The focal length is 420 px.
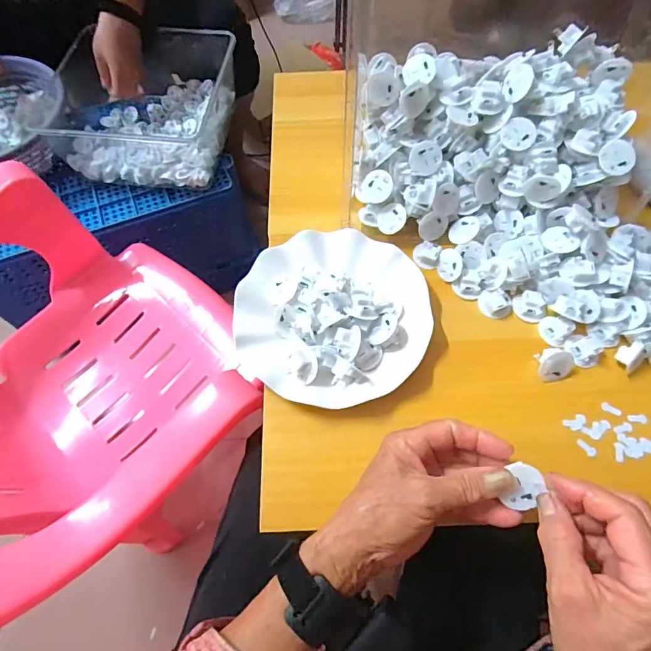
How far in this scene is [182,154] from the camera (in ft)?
2.524

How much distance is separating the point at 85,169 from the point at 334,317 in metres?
0.659

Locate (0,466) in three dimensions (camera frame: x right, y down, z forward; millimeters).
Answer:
(-416, 180, 535)

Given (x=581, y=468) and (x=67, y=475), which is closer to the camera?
(x=581, y=468)

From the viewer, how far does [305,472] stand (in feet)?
1.167

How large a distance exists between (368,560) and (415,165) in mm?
362

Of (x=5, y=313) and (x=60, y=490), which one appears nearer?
(x=60, y=490)

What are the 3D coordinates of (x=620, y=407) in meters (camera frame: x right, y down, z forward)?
(0.267, 0.074, 0.378)

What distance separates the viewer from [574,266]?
398mm

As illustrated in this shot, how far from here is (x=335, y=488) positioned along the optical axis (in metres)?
0.353

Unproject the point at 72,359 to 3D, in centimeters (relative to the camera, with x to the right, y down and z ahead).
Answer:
(-40.4, 5.5, 66.8)

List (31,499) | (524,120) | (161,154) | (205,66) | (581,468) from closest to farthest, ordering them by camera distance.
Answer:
(581,468), (524,120), (31,499), (161,154), (205,66)

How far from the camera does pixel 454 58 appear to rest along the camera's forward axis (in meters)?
0.427

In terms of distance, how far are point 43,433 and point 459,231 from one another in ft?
2.031

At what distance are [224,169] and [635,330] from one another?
2.396 ft

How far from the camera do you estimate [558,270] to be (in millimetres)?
409

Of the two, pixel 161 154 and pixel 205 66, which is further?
pixel 205 66

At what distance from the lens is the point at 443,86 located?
0.413m

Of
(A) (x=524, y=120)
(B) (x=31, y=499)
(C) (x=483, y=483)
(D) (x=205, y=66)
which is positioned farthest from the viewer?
(D) (x=205, y=66)

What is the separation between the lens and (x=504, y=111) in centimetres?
40.9

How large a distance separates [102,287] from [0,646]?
67.5cm

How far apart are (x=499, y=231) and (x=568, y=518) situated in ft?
0.939

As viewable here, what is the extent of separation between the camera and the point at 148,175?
772 millimetres
